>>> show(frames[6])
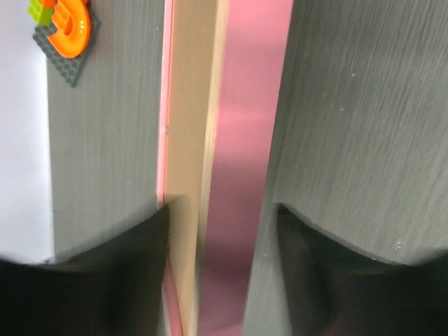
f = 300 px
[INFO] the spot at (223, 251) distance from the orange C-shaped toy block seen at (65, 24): 497 millimetres
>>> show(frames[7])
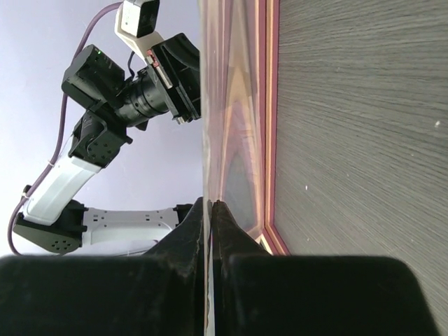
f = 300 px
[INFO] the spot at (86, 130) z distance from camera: 431 millimetres
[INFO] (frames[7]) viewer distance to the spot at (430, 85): 153 millimetres
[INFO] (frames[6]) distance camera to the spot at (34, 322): 45 millimetres
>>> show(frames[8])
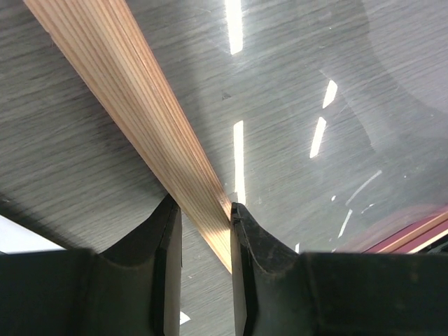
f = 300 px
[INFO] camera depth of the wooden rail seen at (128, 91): 90 millimetres
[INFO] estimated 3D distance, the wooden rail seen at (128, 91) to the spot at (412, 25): 133 millimetres
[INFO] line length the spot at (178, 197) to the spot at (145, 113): 40 millimetres
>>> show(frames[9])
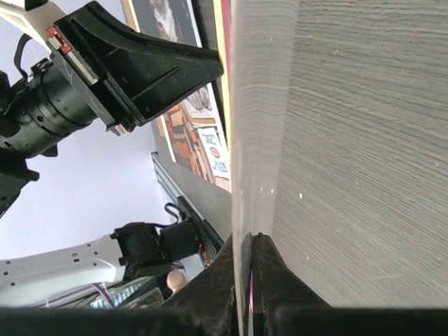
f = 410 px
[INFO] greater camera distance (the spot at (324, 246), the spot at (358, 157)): The spot at (324, 246)
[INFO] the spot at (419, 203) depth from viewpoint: 207 millimetres
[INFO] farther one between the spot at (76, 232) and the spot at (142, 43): The spot at (76, 232)
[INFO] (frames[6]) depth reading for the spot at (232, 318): 112 millimetres
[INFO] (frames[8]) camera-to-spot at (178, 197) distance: 123 millimetres
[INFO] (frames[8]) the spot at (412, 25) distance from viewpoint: 141 millimetres
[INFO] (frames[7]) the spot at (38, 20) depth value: 745 millimetres
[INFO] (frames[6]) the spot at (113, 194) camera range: 534 millimetres
